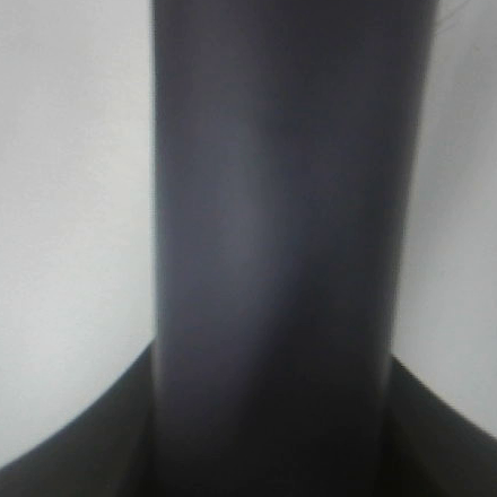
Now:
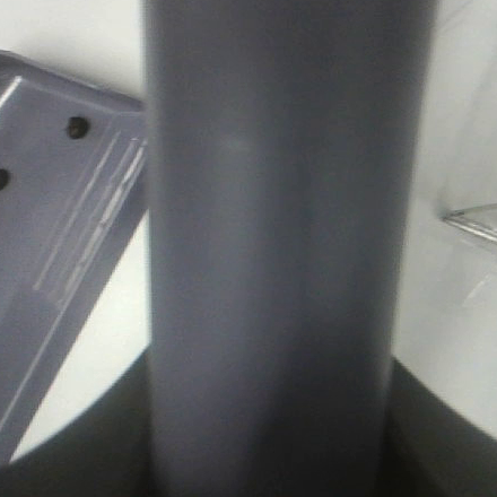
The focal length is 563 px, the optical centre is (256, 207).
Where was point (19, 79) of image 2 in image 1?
out of view
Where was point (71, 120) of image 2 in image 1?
out of view
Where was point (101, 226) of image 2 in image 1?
out of view
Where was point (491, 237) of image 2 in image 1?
out of view
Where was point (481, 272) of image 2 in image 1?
out of view
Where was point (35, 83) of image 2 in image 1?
out of view
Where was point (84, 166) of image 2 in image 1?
out of view
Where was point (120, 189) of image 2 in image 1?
out of view
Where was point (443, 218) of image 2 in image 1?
out of view
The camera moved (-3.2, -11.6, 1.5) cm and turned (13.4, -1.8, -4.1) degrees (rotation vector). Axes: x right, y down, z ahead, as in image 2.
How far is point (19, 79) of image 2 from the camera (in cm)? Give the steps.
In image 1: out of view, so can't triangulate
Depth ≈ 24.5 cm
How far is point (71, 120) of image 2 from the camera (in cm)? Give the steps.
In image 1: out of view, so can't triangulate
Depth ≈ 24.2 cm
